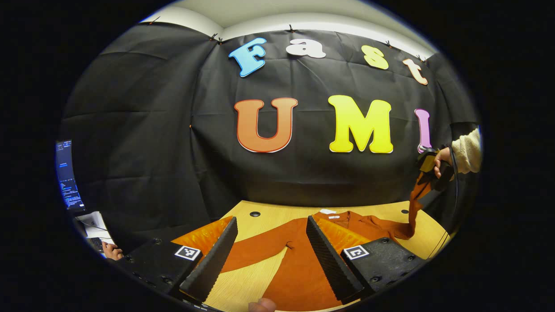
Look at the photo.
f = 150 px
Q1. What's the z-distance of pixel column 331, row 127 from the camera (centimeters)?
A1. Roughly 60.8 centimeters.

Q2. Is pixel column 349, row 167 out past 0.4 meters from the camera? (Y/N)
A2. Y.

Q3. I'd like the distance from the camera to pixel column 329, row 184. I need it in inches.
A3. Roughly 25.7 inches.

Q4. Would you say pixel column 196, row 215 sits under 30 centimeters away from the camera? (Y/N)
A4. N.

